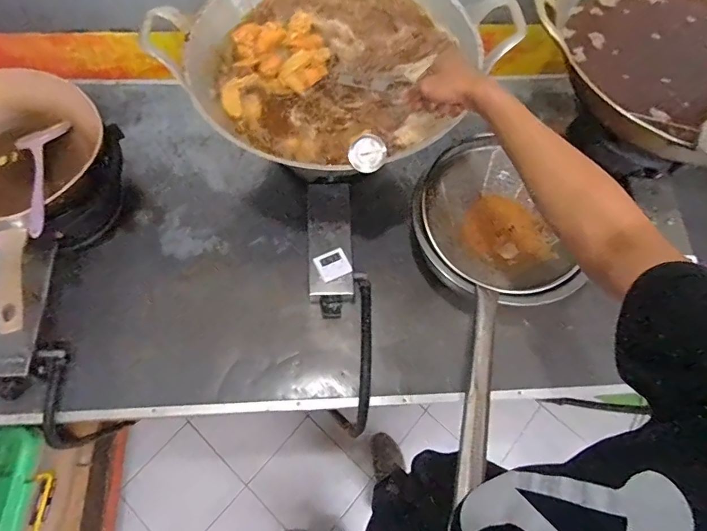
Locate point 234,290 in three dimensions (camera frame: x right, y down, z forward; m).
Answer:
(-0.241, 0.051, 0.831)

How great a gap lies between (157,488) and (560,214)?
1.461 m

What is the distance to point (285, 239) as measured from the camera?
0.873 metres

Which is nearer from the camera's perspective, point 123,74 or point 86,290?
point 86,290

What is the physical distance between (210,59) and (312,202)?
31.5 centimetres

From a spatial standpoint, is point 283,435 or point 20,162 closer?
point 20,162

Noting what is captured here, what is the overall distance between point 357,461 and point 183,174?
1.088 meters

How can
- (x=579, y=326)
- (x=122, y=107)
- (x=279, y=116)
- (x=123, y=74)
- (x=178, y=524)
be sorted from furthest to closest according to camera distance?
(x=178, y=524) > (x=123, y=74) > (x=122, y=107) > (x=579, y=326) > (x=279, y=116)

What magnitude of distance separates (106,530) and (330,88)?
1.366 meters

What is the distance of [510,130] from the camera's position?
0.500m

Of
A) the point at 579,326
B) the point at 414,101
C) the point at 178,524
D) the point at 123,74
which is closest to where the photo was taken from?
the point at 414,101

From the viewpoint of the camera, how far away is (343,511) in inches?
53.56

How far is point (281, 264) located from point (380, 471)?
36.19 inches

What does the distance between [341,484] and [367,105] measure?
1.213 metres

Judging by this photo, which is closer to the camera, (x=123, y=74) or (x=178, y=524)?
(x=123, y=74)

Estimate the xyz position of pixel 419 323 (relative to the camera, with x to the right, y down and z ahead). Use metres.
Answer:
(0.127, 0.114, 0.822)

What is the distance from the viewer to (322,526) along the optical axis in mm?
1340

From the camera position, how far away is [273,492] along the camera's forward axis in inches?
53.86

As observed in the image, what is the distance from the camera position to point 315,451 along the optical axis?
56.13 inches

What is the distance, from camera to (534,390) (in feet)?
2.576

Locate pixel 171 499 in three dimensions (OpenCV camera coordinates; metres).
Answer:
(-0.611, 0.780, 1.363)

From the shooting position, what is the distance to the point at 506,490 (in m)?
0.401

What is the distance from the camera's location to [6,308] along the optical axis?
56.9cm
